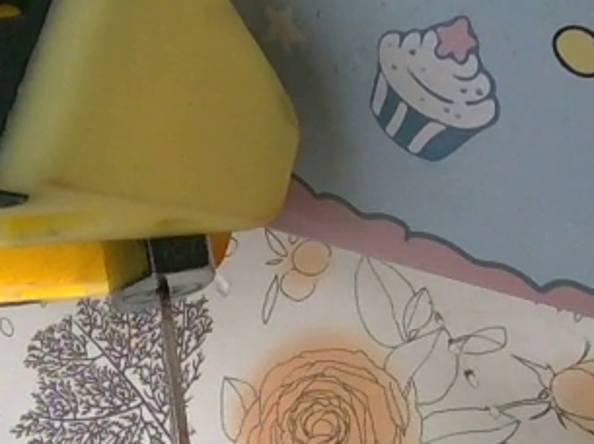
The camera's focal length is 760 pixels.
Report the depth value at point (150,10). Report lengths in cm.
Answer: About 7.1 cm.
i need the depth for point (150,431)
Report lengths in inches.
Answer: Roughly 7.3 in from the viewpoint.
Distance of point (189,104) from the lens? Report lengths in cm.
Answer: The camera is 7.6 cm from point (189,104).
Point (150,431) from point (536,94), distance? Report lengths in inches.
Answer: Best guess: 5.2 in.
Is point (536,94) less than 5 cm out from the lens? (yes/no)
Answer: No
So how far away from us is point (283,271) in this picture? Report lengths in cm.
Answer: It's 19.8 cm away.
